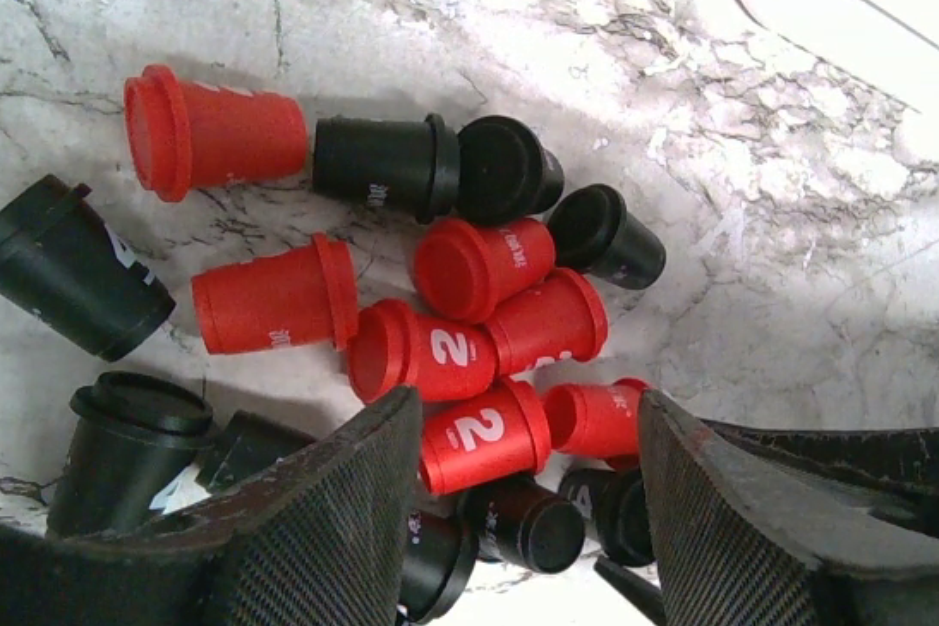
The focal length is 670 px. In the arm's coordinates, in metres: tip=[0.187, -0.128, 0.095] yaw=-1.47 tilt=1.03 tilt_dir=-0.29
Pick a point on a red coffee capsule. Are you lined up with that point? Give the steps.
Red coffee capsule: at (445, 359)
Spot straight below the gripper: (370, 380)
Gap right in the image ≈ 0.014 m
Gap up in the image ≈ 0.008 m
Image right, in the arm's axes = (cos(yaw), sin(yaw)) = (cos(-1.47), sin(-1.47)) = (0.101, -0.995)
Image up, in the arm's axes = (-sin(yaw), cos(yaw)) = (0.995, 0.101)
Move = gap right × image right + gap up × image up = 0.014 × (0.101, -0.995) + 0.008 × (0.995, 0.101) = (0.009, -0.013) m
New position = tip + move = (0.187, -0.128) + (0.009, -0.013) = (0.196, -0.141) m
Distance to move = √(0.009² + (-0.013)²) = 0.016 m
Lined up (within 0.02 m)? 0.016 < 0.02, so yes
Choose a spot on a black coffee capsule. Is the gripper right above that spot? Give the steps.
Black coffee capsule: at (57, 261)
Spot straight below the gripper: (370, 380)
Gap right in the image ≈ -0.088 m
Gap up in the image ≈ 0.033 m
Image right, in the arm's axes = (cos(yaw), sin(yaw)) = (cos(-1.47), sin(-1.47)) = (0.101, -0.995)
Image up, in the arm's axes = (-sin(yaw), cos(yaw)) = (0.995, 0.101)
Move = gap right × image right + gap up × image up = -0.088 × (0.101, -0.995) + 0.033 × (0.995, 0.101) = (0.024, 0.091) m
New position = tip + move = (0.187, -0.128) + (0.024, 0.091) = (0.211, -0.037) m
Distance to move = √(0.024² + 0.091²) = 0.094 m
Lined up (within 0.02 m)? 0.094 ≥ 0.02, so no
